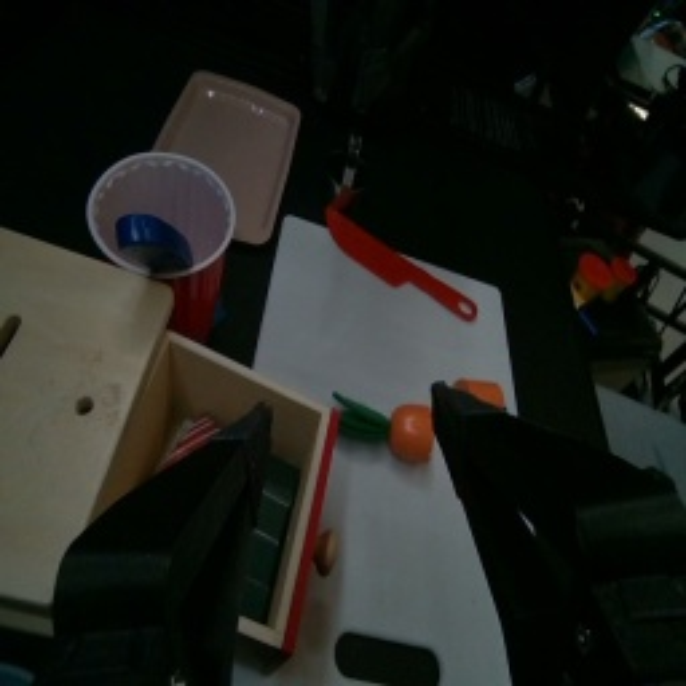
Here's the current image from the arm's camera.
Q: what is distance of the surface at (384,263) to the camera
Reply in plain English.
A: It's 52.1 cm away.
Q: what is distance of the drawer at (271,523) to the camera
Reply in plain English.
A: It's 30.1 cm away.
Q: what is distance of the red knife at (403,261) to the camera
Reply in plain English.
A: It's 53.0 cm away.
